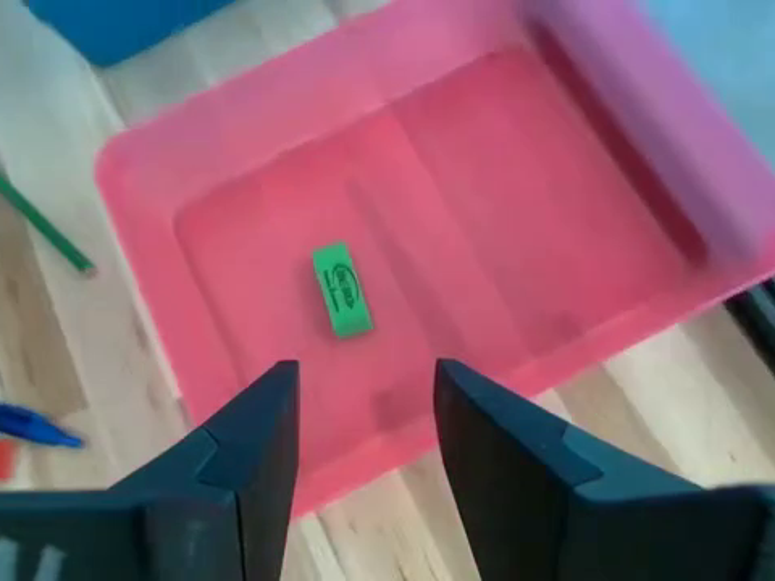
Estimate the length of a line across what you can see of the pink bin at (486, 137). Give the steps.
Actual size: about 25.6 cm
Edge pixels: (165, 348), (693, 80)
Size in pixels = sqrt((693 - 165)^2 + (348 - 80)^2) = 592 px
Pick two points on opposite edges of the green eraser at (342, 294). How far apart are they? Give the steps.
Actual size: about 4.7 cm
Edge pixels: (329, 247), (354, 332)
Size in pixels = sqrt((354 - 329)^2 + (332 - 247)^2) = 89 px
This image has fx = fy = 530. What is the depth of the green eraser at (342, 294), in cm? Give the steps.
Depth = focal length * actual size / size in pixels = 530 * 4.7 / 89 = 28.0 cm
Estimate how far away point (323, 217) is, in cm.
29.4
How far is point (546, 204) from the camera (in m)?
0.284
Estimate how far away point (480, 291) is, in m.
0.277
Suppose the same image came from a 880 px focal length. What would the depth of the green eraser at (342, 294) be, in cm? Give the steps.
Depth = focal length * actual size / size in pixels = 880 * 4.7 / 89 = 46.5 cm
